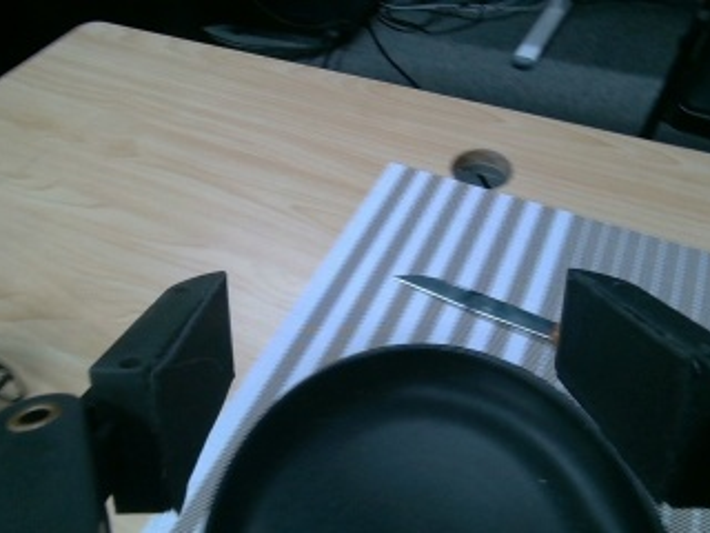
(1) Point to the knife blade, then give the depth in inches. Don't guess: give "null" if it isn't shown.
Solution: column 473, row 300, 12.7in
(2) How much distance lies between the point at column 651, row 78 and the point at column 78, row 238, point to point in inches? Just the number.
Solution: 65.5
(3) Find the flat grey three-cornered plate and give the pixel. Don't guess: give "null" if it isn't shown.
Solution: null
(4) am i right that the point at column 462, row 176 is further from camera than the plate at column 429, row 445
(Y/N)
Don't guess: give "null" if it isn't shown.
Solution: Y.
